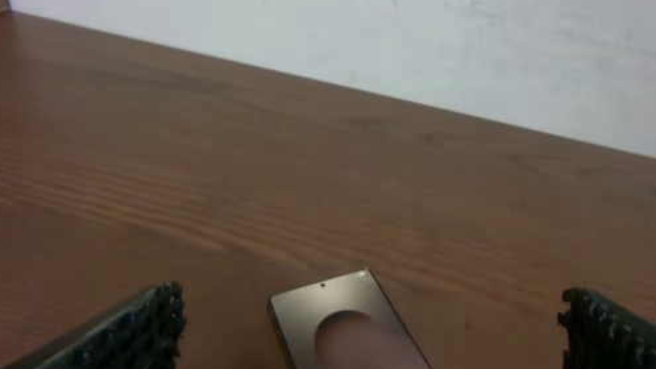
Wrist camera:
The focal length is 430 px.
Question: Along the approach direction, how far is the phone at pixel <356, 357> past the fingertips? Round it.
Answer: Close to 11 cm.

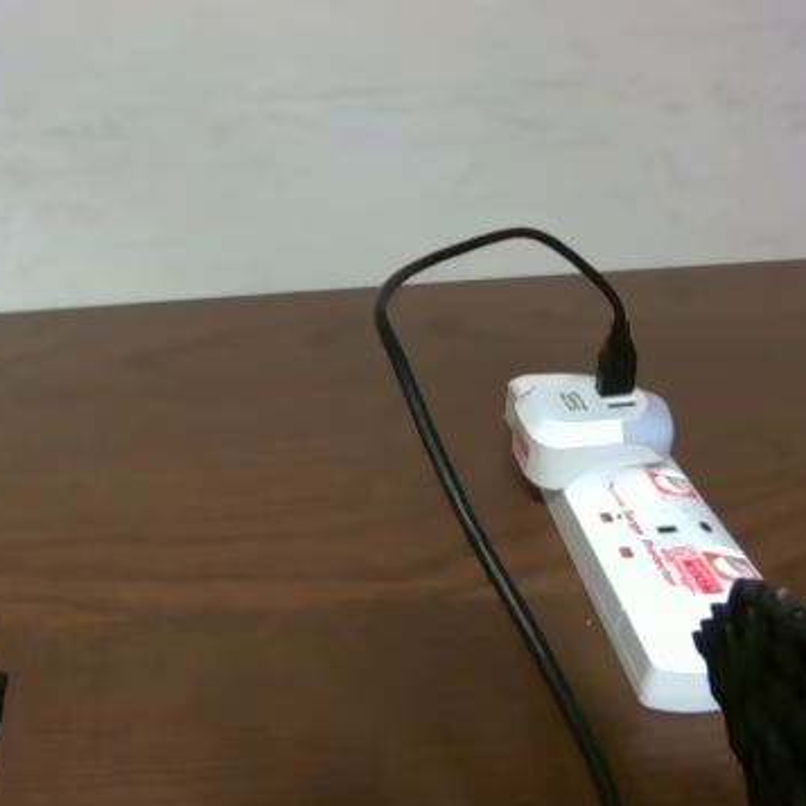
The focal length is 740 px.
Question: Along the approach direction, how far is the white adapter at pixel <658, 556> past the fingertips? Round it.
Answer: Close to 18 cm.

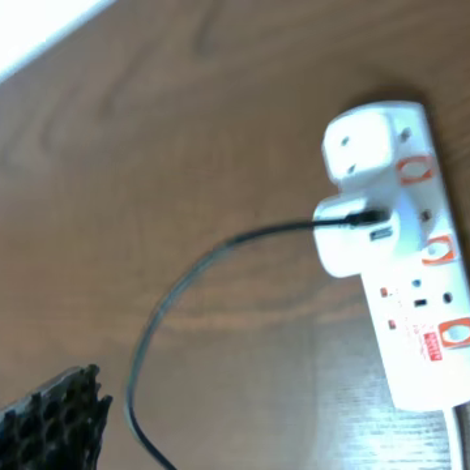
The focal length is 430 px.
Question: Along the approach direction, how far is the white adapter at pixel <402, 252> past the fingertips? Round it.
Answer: Close to 16 cm.

